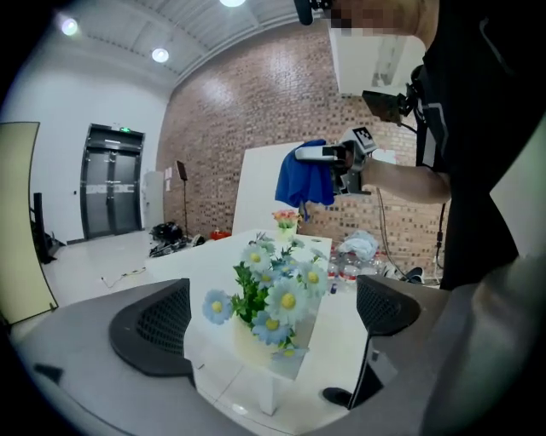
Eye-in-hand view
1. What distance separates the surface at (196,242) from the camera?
1.94m
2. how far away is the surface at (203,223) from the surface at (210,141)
1.63m
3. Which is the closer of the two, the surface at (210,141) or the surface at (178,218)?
the surface at (210,141)
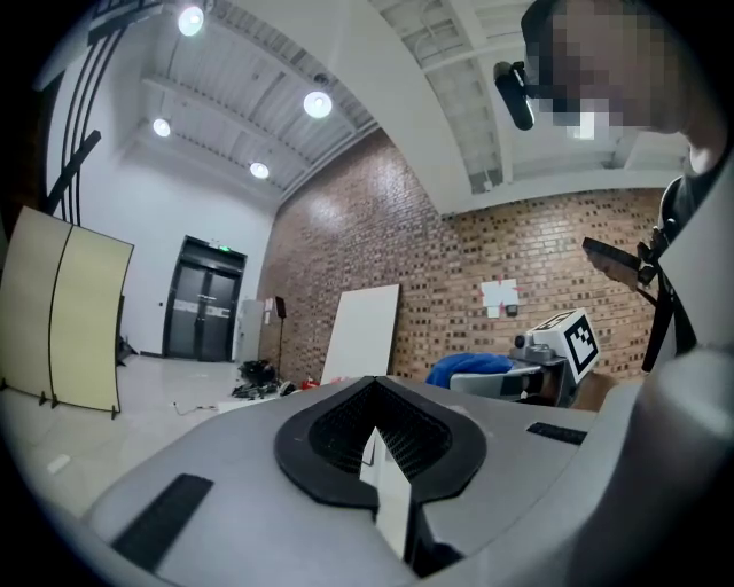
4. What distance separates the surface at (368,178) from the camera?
2.75m
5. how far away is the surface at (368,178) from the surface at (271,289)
3.49m
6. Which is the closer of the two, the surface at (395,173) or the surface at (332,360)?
the surface at (332,360)
